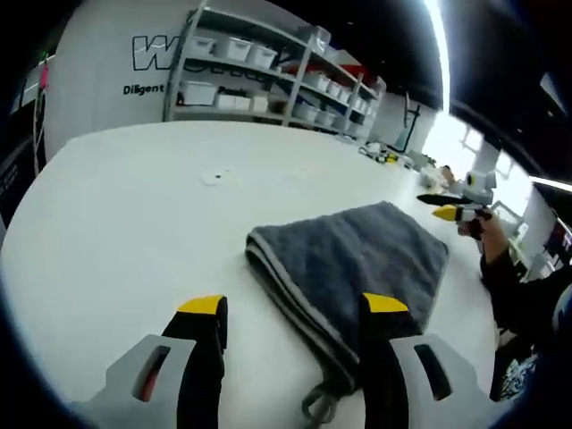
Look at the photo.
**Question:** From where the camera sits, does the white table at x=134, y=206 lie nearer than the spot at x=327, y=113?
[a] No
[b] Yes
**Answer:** [b] Yes

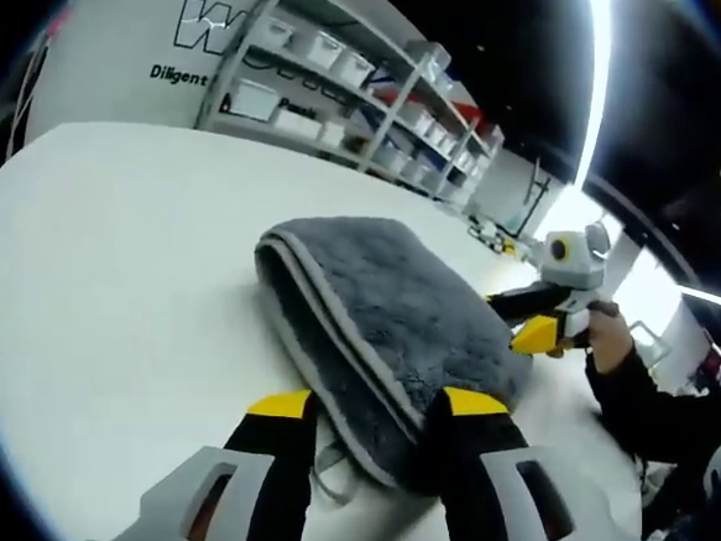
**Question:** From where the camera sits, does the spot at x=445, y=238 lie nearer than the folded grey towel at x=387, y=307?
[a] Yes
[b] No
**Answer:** [b] No

